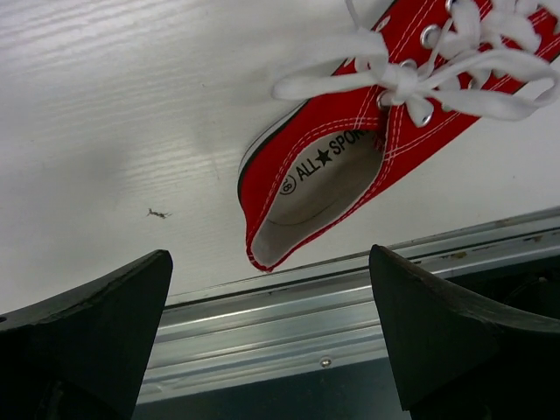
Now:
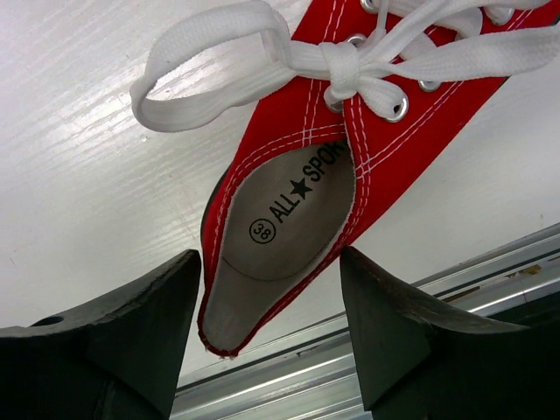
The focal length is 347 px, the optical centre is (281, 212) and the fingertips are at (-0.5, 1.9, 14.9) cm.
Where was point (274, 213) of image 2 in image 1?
[298, 172]
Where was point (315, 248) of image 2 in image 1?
[322, 205]
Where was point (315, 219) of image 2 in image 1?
[329, 182]
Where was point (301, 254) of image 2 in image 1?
[310, 208]
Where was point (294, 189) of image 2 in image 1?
[318, 156]
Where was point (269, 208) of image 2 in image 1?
[296, 168]
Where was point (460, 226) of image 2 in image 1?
[422, 211]
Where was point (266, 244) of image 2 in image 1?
[286, 195]
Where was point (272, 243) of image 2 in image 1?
[290, 195]
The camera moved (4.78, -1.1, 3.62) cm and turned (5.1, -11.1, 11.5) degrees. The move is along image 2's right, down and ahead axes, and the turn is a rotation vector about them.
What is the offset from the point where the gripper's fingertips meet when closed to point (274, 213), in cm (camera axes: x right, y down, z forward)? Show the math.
In image 1: (298, 172)
Lens distortion: small
With the camera's turn undone = (298, 172) rotated by (-5.1, 11.1, -11.5) degrees = (361, 193)
Shift in x = 361 - 274 = 87 px
Pixels from centre = 361 - 281 = 80 px
Depth = (focal length * move right - pixels from centre * move ahead) / shift = (347 * 4.78 - 80 * 3.62) / 87 = (1658.66 - 289.6) / 87 = 1369.06 / 87 = 15.7 cm
Right of the camera = (x - centre x) * depth / focal length = (274 - 281) * 15.7 / 347 = -0.3 cm
Down from the camera = (y - centre y) * depth / focal length = (213 - 212) * 15.7 / 347 = 0.0 cm
Offset = (right, down, depth) - fingertips = (-0.3, 0.0, 15.7) - (-0.5, 1.9, 14.9) = (0.2, -1.9, 0.8) cm
Between the fingers? no
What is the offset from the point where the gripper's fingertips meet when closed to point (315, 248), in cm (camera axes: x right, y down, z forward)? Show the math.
In image 1: (322, 205)
Lens distortion: small
With the camera's turn undone = (322, 205) rotated by (-5.1, 11.1, -11.5) degrees = (393, 221)
Shift in x = 393 - 315 = 78 px
Pixels from centre = 393 - 281 = 112 px
Depth = (focal length * move right - pixels from centre * move ahead) / shift = (347 * 4.78 - 112 * 3.62) / 78 = (1658.66 - 405.44) / 78 = 1253.22 / 78 = 16.1 cm
Right of the camera = (x - centre x) * depth / focal length = (315 - 281) * 16.1 / 347 = 1.6 cm
Down from the camera = (y - centre y) * depth / focal length = (248 - 212) * 16.1 / 347 = 1.7 cm
Offset = (right, down, depth) - fingertips = (1.6, 1.7, 16.1) - (-0.5, 1.9, 14.9) = (2.1, -0.2, 1.2) cm
Between the fingers? maybe
